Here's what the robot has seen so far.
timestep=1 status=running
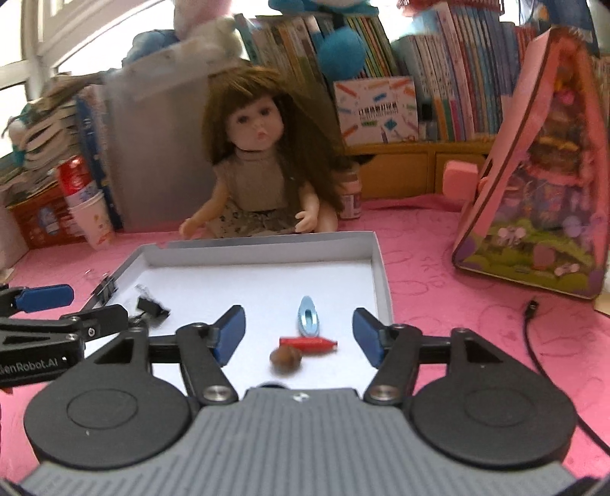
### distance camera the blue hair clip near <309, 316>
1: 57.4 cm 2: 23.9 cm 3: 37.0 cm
2: 23.9 cm

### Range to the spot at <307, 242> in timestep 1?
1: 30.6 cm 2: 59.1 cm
1: 30.6 cm

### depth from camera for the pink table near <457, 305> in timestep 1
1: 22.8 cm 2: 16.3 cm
1: 22.8 cm

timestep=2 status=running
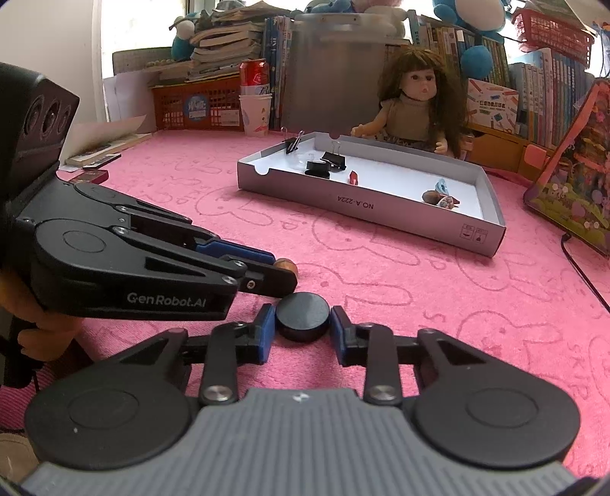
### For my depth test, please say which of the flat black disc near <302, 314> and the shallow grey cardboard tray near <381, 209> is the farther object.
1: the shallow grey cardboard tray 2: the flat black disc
1: the shallow grey cardboard tray

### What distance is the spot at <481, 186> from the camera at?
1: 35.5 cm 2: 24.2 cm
1: 35.5 cm

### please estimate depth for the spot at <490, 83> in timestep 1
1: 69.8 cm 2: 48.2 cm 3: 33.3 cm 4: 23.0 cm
3: 33.3 cm

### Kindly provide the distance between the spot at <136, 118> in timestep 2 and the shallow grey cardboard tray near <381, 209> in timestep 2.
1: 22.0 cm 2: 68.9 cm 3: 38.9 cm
2: 68.9 cm

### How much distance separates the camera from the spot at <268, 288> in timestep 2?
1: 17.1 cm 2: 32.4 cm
1: 17.1 cm

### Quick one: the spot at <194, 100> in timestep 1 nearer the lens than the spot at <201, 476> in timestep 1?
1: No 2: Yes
1: No

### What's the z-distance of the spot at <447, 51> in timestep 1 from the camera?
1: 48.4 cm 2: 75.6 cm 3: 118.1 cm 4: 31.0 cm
4: 31.0 cm

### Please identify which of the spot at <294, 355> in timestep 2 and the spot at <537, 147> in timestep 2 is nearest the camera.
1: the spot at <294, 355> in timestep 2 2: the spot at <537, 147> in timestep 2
1: the spot at <294, 355> in timestep 2

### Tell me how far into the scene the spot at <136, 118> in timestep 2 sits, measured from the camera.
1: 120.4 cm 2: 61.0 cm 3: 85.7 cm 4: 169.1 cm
2: 61.0 cm

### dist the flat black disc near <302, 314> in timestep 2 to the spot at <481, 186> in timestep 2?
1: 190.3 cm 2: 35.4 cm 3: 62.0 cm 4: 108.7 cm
2: 35.4 cm

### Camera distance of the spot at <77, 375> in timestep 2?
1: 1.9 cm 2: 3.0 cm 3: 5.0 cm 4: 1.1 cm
3: 5.0 cm

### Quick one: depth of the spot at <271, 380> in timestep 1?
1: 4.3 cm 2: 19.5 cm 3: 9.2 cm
2: 19.5 cm

